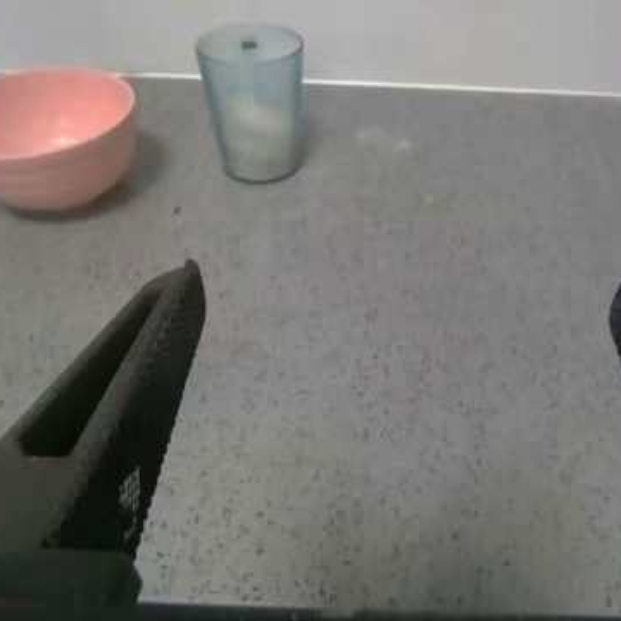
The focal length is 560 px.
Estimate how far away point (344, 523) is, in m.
0.280
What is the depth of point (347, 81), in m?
0.642
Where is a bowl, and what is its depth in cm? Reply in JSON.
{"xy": [31, 133], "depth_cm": 47.4}
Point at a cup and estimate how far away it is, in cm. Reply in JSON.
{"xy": [250, 104], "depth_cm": 43.6}
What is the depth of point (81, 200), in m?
0.431
